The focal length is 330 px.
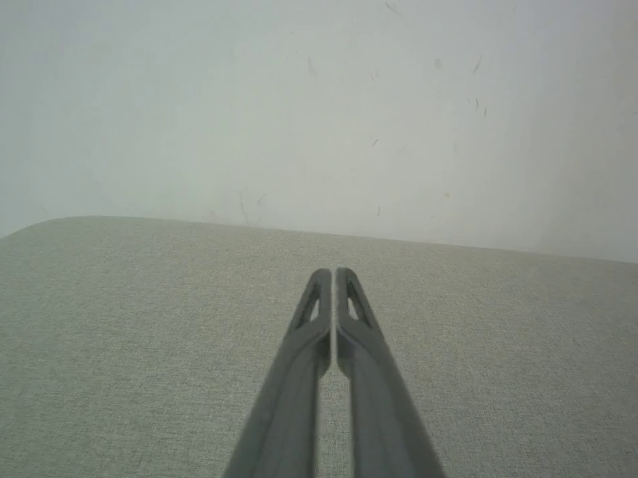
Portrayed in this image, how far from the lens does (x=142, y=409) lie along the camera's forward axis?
22.0 centimetres

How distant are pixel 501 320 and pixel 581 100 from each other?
46.0 cm

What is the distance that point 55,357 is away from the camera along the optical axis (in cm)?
25.2

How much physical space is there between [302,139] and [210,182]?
195 mm

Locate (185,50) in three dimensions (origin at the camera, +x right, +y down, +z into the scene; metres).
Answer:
(-0.212, -0.301, 0.520)

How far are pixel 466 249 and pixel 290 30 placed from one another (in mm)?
429

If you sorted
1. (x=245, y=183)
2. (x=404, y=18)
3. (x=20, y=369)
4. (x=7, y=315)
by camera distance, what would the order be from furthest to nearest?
(x=245, y=183)
(x=404, y=18)
(x=7, y=315)
(x=20, y=369)

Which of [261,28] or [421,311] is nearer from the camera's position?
[421,311]

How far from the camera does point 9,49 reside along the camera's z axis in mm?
535

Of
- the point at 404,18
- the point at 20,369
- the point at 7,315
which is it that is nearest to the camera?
the point at 20,369

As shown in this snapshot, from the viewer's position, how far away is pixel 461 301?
0.338m

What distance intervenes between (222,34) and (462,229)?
1.807ft

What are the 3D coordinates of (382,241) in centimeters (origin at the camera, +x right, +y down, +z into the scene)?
(9.0, 0.5, 46.0)

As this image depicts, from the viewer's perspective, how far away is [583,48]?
1.532 feet

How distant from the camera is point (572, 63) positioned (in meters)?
0.480

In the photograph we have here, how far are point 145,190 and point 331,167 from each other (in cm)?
36.0

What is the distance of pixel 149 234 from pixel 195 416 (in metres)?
0.301

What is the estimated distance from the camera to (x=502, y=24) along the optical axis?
464 mm

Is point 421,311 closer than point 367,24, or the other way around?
point 421,311

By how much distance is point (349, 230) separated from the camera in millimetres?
654

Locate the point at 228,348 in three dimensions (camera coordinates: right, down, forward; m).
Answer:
(-0.071, 0.087, 0.266)

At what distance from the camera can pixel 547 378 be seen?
0.252 metres

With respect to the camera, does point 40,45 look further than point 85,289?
Yes
